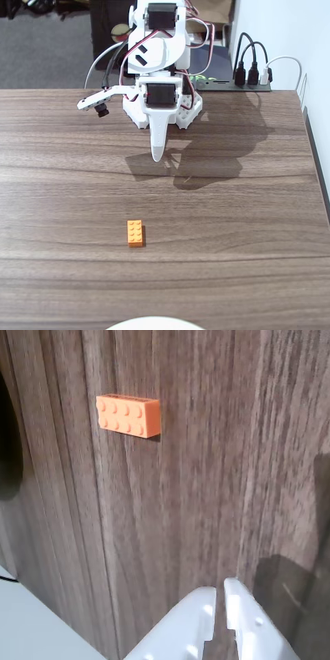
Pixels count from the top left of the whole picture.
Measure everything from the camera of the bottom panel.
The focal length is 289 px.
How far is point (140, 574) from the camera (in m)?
0.202
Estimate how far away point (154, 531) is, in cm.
17.8
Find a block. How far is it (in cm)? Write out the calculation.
Pixel: (128, 415)
Edge pixels: (126, 434), (130, 396)
Apparent span = √((130 - 126)² + (434 - 396)²) = 38 px
Physical span ≈ 1.8 cm
Depth = focal length × physical span / apparent span = 289 × 1.8 / 38 = 13.7 cm
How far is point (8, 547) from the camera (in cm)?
35.7
